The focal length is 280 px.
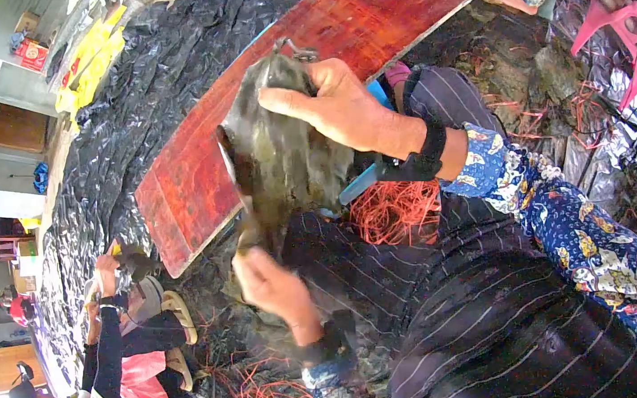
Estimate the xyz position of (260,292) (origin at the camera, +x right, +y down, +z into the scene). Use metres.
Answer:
(-0.073, 0.118, 0.329)

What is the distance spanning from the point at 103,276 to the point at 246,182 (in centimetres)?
72.8

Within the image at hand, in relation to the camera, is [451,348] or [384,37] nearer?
[451,348]

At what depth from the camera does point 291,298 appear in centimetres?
34.2

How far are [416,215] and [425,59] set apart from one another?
51.7cm

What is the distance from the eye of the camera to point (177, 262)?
512 mm

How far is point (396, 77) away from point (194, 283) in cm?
108.7

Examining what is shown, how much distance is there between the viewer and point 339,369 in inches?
13.44

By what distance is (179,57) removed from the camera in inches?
46.24

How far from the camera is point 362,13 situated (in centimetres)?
41.3

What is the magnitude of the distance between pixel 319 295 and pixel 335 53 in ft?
1.33

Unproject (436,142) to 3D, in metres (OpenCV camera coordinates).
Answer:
(0.109, -0.052, 0.233)

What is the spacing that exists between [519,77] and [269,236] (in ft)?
3.12

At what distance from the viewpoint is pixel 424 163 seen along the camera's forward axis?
0.25 meters

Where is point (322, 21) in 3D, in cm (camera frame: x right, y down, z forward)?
(0.8, -33.0, 43.6)

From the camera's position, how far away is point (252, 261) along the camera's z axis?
33.5cm

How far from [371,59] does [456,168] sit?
0.825 ft

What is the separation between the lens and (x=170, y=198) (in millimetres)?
522

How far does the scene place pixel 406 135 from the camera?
9.04 inches
